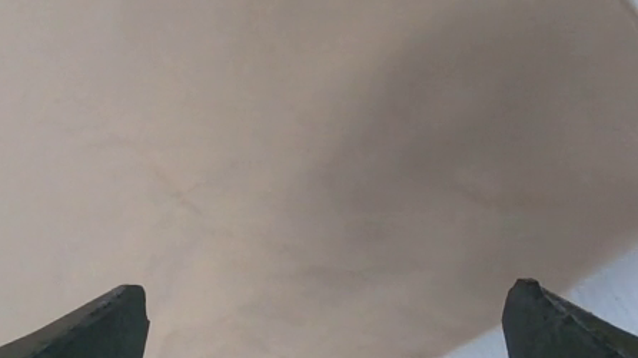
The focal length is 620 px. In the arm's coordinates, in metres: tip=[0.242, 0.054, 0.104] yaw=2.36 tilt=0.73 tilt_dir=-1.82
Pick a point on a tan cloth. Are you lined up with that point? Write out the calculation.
Tan cloth: at (289, 96)
Where the gripper would land if lowered straight down: (425, 203)
Offset right in the image: about -0.054 m
Offset up in the image: about 0.038 m
Image right, in the arm's axes = (cos(yaw), sin(yaw)) = (cos(2.36), sin(2.36)) = (-0.710, 0.704)
Image up, in the arm's axes = (-sin(yaw), cos(yaw)) = (-0.704, -0.710)
Move = offset right * image right + offset up * image up = -0.054 * (-0.710, 0.704) + 0.038 * (-0.704, -0.710) = (0.012, -0.065) m
Goal = tip + move = (0.242, 0.054) + (0.012, -0.065) = (0.254, -0.011) m
Distance to move = sqrt(0.012^2 + (-0.065)^2) = 0.066 m
Lined up (within 0.02 m)? 0.066 >= 0.02, so no
